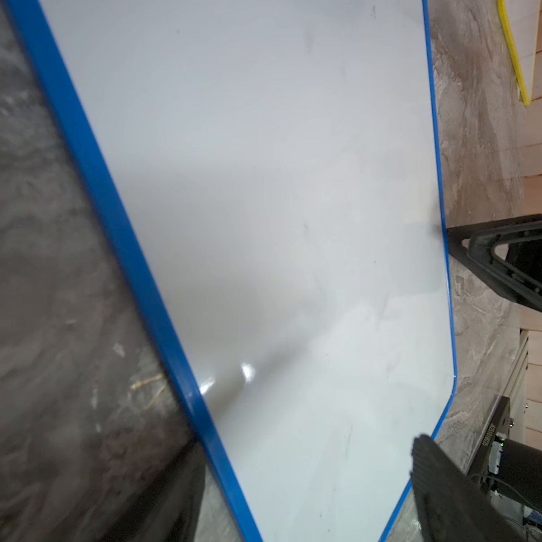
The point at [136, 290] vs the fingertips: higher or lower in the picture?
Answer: higher
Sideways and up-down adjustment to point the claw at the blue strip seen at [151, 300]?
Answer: 4.3 centimetres to the left, 4.5 centimetres up
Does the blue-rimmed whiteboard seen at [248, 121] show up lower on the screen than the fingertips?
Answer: no
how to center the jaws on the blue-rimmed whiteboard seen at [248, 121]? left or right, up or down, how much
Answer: 2.0 centimetres to the left, 8.6 centimetres up
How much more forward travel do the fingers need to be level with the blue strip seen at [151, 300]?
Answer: approximately 1.0 centimetres
